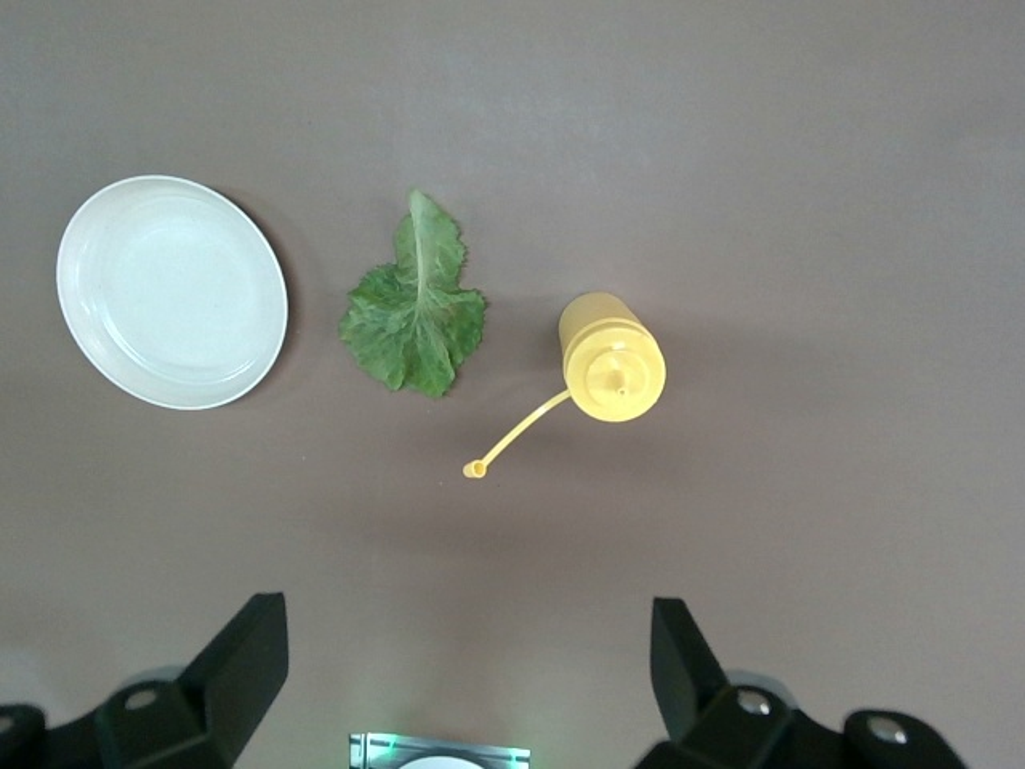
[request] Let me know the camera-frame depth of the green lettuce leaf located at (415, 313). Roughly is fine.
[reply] Roughly 52 centimetres
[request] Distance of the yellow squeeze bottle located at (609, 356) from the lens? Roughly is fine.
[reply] Roughly 37 centimetres
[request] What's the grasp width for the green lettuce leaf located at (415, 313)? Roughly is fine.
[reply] Roughly 11 centimetres
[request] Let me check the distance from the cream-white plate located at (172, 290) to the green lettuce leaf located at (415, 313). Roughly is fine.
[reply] Roughly 22 centimetres
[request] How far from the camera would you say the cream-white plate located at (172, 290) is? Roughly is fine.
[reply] Roughly 54 centimetres
